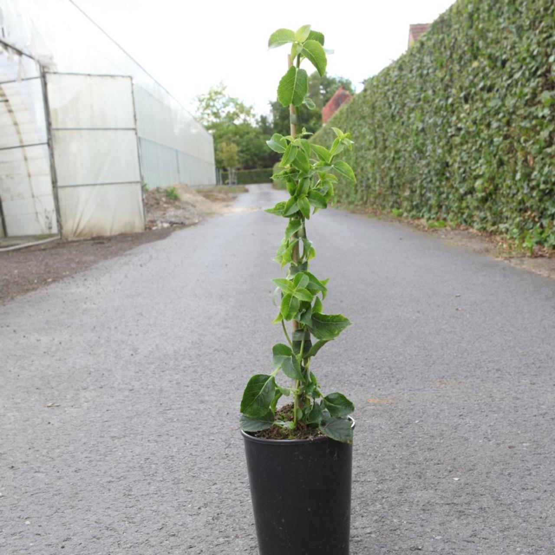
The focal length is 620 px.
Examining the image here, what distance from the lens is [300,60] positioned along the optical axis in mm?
2035

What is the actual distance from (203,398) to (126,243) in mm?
10512

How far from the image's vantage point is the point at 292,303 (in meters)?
1.97

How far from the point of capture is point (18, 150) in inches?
566

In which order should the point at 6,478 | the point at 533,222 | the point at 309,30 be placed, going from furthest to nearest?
the point at 533,222, the point at 6,478, the point at 309,30

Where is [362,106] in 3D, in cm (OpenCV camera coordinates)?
(251, -508, 1848)

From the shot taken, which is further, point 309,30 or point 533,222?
point 533,222

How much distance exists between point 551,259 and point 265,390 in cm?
639

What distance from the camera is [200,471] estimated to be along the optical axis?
9.20 feet

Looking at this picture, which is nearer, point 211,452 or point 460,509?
point 460,509

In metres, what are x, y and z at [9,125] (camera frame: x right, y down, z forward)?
(-6.06, -3.43, 14.12)

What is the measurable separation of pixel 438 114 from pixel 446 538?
1051 centimetres

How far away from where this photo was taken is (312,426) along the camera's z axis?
6.63 feet

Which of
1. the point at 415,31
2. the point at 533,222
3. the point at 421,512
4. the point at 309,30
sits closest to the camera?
the point at 309,30

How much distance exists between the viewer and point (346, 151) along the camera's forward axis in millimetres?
20625

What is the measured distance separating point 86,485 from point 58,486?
12 centimetres

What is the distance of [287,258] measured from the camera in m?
2.10

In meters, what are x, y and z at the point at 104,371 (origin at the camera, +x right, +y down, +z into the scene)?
(-1.20, 0.65, 4.33)

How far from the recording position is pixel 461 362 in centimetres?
411

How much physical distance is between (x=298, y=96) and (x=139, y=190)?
48.2ft

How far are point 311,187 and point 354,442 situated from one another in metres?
1.51

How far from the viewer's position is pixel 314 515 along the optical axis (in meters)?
1.97
